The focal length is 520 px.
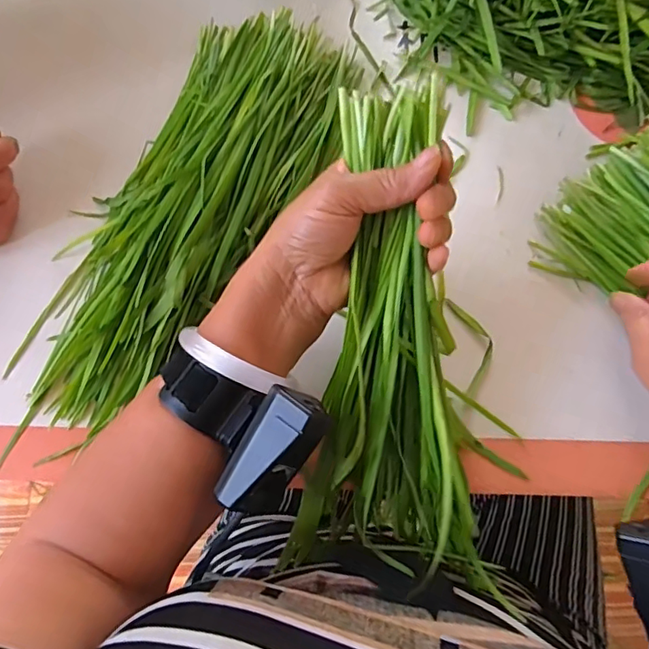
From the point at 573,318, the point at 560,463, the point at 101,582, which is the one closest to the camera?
the point at 101,582

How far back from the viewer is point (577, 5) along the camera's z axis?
394mm

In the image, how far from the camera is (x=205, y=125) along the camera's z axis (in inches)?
14.84

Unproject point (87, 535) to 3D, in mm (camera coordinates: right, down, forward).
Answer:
(-120, 107, 260)

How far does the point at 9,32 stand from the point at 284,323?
1.305ft

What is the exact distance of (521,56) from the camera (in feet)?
1.44

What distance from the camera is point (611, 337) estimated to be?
356 mm

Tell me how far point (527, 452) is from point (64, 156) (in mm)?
413

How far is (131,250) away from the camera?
34.5 cm

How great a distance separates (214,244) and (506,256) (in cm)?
21.1

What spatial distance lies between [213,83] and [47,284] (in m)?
0.20

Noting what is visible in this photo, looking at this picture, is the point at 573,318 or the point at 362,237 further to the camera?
the point at 573,318

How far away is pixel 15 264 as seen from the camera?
374 mm

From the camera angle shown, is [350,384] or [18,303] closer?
[350,384]

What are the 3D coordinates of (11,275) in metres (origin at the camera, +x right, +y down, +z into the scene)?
(-0.228, -0.035, 0.370)

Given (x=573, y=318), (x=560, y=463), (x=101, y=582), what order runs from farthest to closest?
(x=573, y=318), (x=560, y=463), (x=101, y=582)

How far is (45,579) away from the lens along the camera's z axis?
0.25 m

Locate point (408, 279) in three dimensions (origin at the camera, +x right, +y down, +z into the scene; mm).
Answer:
(47, -25, 291)

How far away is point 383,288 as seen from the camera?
11.59 inches

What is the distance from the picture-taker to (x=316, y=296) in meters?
0.30

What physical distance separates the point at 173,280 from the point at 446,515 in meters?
0.22

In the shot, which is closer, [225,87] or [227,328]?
[227,328]
